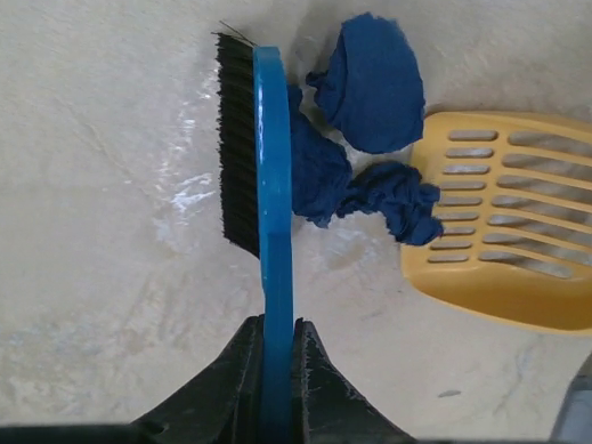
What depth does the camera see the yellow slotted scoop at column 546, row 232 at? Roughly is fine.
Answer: 0.24 m.
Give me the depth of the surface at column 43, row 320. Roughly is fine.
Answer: 0.27 m.
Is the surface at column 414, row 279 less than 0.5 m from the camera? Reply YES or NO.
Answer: YES.
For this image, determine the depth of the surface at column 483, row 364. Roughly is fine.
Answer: 0.30 m.
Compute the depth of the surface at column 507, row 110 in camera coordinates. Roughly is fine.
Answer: 0.21 m.
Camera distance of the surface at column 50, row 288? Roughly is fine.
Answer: 0.26 m.
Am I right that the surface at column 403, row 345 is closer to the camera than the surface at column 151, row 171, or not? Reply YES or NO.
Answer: NO.
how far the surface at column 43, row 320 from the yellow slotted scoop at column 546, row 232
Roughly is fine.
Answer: 0.27 m.
